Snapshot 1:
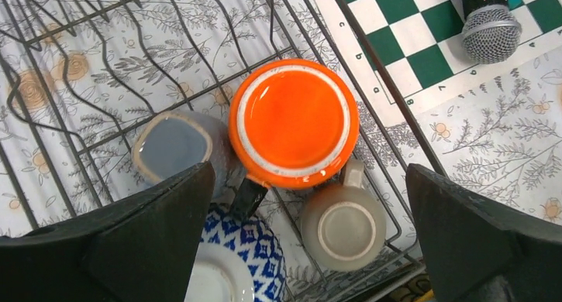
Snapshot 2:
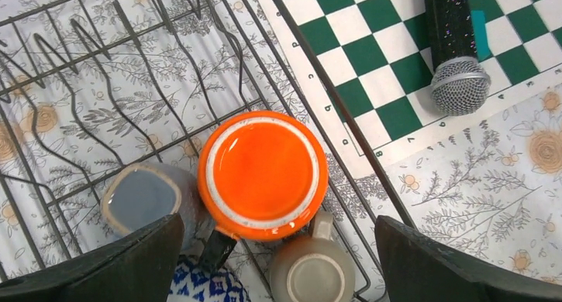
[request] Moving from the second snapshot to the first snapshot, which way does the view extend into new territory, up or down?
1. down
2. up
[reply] 1
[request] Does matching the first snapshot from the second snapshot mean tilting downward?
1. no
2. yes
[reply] 2
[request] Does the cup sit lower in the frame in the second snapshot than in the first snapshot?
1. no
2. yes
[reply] 2
